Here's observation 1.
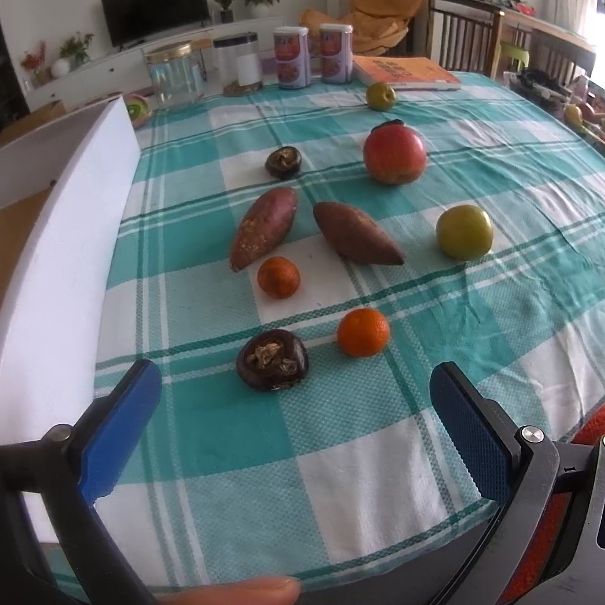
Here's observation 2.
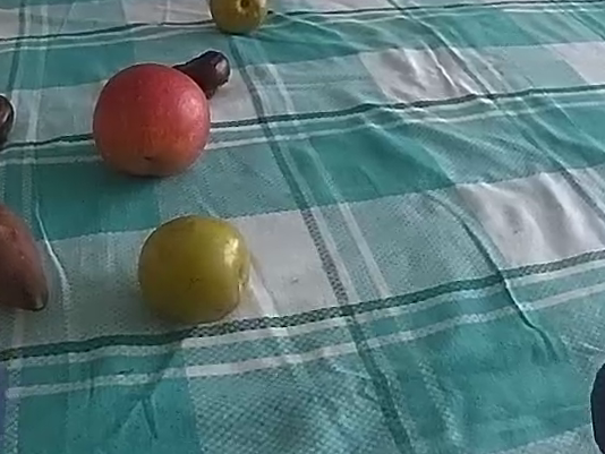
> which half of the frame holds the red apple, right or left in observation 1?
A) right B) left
A)
